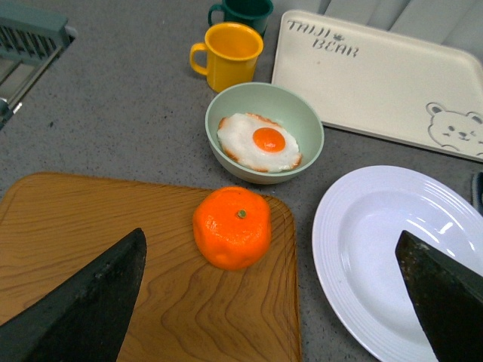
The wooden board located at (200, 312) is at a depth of 10.6 inches.
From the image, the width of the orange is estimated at 2.7 inches.
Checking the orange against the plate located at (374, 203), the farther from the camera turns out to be the plate.
